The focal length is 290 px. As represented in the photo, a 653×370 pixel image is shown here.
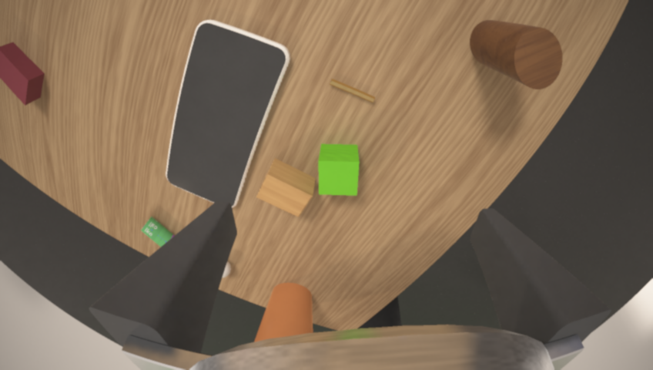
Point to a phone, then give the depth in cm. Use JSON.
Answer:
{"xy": [222, 109], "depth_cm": 21.3}

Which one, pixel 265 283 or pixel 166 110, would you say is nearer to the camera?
pixel 166 110

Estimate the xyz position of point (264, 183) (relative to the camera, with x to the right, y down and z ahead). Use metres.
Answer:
(-0.048, -0.001, 0.223)

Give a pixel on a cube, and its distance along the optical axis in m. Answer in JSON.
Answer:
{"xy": [338, 169], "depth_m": 0.213}

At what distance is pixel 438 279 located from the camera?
1703 millimetres

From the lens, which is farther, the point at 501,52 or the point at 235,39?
the point at 235,39

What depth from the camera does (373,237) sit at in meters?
0.287

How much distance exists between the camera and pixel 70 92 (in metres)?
0.210

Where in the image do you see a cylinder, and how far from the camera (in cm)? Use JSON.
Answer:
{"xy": [518, 52], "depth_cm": 12.4}

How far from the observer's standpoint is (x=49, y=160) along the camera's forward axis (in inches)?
10.12

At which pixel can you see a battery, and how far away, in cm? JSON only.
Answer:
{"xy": [156, 231], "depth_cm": 28.1}

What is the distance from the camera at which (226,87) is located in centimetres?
20.3

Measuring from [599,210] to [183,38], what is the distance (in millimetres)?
2291

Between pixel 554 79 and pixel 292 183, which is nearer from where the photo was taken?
pixel 554 79

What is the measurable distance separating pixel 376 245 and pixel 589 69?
277 mm

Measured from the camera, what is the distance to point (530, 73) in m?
0.130

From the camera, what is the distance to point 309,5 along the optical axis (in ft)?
0.578

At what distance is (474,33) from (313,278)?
29.3 cm

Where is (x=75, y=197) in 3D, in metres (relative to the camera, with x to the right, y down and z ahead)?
(-0.332, 0.017, 0.287)

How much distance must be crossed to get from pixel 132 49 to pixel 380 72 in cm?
20.7

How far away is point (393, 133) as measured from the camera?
0.226 meters

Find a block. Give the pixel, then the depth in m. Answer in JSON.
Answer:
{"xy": [286, 188], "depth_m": 0.224}

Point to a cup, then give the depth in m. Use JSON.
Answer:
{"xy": [286, 312], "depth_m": 0.293}
